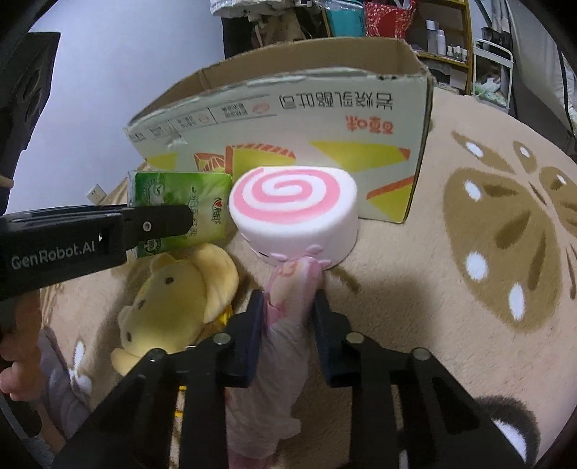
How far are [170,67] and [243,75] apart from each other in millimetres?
1061

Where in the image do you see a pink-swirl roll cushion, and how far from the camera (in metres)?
(296, 213), 0.116 metres

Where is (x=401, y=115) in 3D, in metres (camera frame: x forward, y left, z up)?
(0.085, -0.054, 0.059)

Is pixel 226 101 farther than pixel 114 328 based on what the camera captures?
No

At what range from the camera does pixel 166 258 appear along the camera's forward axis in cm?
14.0

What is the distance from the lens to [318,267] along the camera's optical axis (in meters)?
0.126

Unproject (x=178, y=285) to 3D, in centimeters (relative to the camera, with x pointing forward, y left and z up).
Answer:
(12.3, 6.7, -2.8)

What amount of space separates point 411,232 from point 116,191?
1.641 ft

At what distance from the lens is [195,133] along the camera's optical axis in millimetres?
136

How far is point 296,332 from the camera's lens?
0.107 m

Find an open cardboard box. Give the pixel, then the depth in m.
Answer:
(288, 119), 0.109 m

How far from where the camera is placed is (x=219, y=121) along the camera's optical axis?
12.2 cm

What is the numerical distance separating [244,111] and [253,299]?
0.104 metres

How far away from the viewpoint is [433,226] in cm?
14.4

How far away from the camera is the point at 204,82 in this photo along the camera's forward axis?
0.737ft

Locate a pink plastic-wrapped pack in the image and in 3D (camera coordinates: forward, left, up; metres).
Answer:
(284, 324), at (0.108, 0.002, -0.044)

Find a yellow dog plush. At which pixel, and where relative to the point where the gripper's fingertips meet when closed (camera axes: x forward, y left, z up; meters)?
(180,284), offset (-0.006, 0.067, 0.009)

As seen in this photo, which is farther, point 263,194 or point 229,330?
point 263,194

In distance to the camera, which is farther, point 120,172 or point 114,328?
point 120,172

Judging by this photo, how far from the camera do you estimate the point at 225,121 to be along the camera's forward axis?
0.121 m

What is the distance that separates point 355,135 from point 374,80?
0.034 metres
